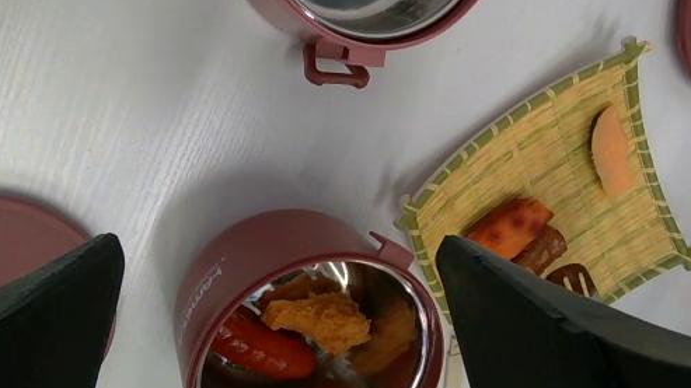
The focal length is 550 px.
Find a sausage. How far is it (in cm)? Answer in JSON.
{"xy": [262, 349], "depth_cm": 34.6}
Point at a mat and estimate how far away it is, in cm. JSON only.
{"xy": [541, 140], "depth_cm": 39.9}
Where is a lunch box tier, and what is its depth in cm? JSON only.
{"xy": [262, 259], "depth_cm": 27.8}
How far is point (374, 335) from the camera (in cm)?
35.5
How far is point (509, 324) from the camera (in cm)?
10.6
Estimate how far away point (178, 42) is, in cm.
31.0
